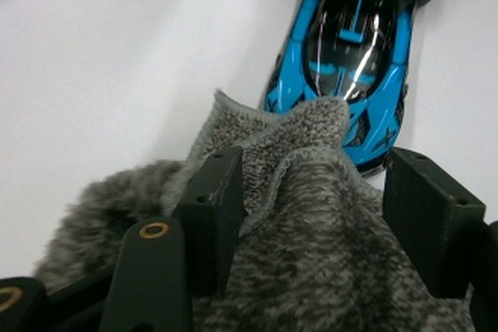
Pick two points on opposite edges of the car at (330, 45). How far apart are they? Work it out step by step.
Actual size ≈ 6.5 cm
Edges: (289, 32), (407, 71)
Size in the image = sqrt((407 - 289)^2 + (71 - 32)^2) = 124 px
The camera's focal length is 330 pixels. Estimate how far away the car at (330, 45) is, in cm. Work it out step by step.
Distance from the camera = focal length * actual size / size in the image = 330 * 6.5 / 124 = 17.3 cm
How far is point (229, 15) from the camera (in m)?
0.206
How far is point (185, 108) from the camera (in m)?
0.182
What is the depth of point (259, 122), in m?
0.165
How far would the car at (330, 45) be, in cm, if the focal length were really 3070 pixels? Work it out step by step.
Distance from the camera = focal length * actual size / size in the image = 3070 * 6.5 / 124 = 160.9 cm
